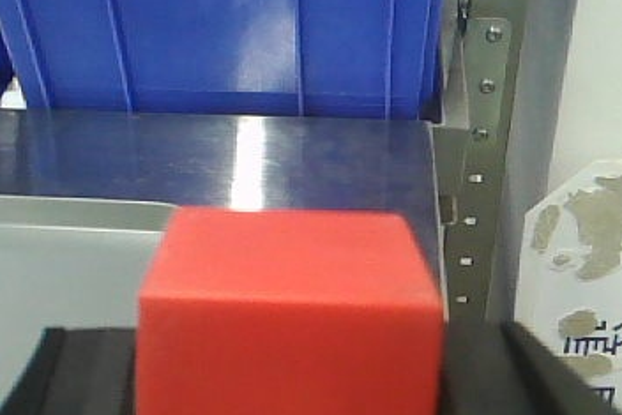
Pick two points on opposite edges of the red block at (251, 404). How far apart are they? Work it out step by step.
True size ≈ 3.4 cm
Edge pixels: (135, 402), (435, 409)
Apparent size = √((435 − 135)² + (409 − 402)²) = 300 px
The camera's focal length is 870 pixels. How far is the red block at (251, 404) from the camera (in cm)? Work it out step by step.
Distance = focal length × true size ÷ apparent size = 870 × 3.4 ÷ 300 = 9.9 cm
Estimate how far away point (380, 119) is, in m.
0.65
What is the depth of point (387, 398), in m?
0.10
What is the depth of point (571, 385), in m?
0.10
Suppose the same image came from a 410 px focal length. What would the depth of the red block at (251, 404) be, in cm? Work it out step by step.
Distance = focal length × true size ÷ apparent size = 410 × 3.4 ÷ 300 = 4.6 cm
